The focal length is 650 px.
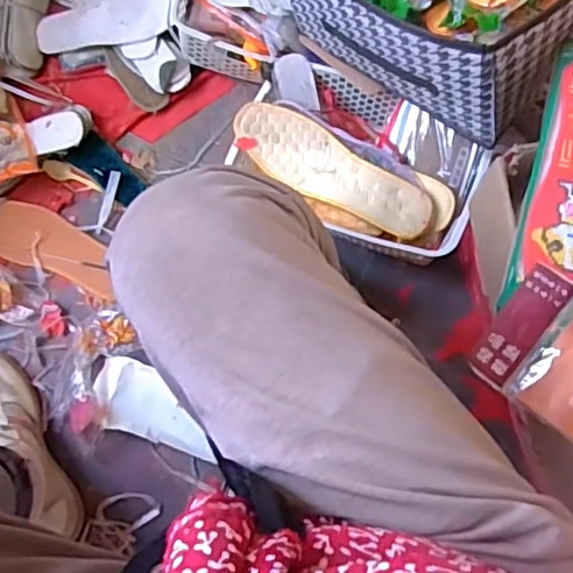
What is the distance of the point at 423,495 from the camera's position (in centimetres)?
36.4

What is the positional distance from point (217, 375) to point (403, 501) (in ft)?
0.390

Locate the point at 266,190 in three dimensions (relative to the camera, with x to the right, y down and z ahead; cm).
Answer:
(-1.3, -6.3, 41.8)

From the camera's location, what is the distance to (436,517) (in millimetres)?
362

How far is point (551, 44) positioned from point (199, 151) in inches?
19.31

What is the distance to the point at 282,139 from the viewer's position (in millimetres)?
791

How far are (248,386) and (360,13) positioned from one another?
401 mm

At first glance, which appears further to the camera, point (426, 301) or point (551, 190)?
point (426, 301)

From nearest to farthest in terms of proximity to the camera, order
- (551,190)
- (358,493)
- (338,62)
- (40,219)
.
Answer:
(358,493), (551,190), (338,62), (40,219)

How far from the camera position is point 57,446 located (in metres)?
0.824

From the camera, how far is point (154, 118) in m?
0.913

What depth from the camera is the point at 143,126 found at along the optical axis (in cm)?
91.1

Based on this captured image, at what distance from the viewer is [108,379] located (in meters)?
0.820

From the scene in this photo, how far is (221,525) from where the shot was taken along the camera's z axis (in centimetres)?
28.3

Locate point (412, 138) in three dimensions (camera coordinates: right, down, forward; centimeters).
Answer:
(15.9, -18.7, 79.7)

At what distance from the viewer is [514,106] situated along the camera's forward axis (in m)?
0.657

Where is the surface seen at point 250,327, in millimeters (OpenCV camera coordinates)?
(-19, 21, 369)

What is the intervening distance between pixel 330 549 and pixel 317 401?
0.079 meters

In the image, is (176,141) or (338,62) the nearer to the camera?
(338,62)

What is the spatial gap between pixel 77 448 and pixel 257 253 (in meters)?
0.536

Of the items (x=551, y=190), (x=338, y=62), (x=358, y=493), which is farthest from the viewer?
(x=338, y=62)

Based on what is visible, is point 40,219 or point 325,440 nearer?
point 325,440

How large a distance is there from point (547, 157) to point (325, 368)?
1.073ft
